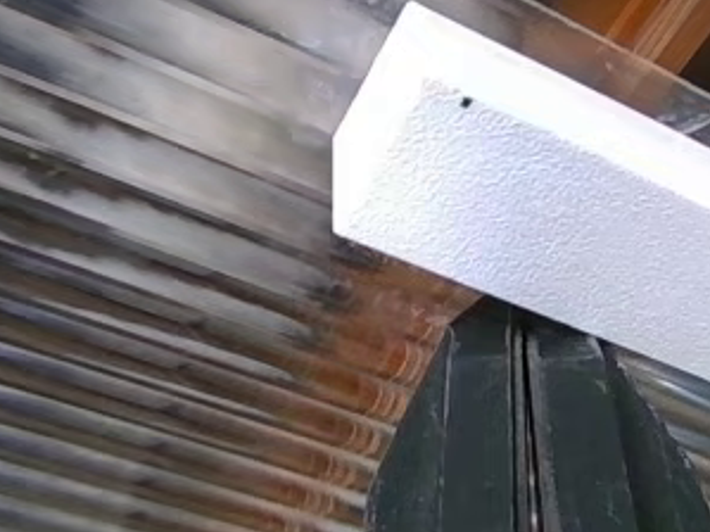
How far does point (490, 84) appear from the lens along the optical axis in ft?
0.305

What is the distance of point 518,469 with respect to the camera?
82 mm

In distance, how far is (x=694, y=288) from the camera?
101 mm

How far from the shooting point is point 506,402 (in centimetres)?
9.0

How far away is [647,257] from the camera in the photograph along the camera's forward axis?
3.88 inches

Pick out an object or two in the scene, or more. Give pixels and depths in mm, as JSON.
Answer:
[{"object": "white handle", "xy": [597, 198], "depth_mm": 94}]

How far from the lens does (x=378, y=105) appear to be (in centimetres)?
9.6

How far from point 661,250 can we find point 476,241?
20 mm

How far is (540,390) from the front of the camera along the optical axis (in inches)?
3.59

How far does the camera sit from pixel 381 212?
0.310ft

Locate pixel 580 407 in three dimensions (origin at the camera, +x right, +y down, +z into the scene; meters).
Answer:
(0.022, 0.013, 0.088)

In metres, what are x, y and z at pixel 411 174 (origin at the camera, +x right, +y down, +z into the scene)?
(0.006, -0.009, 0.092)
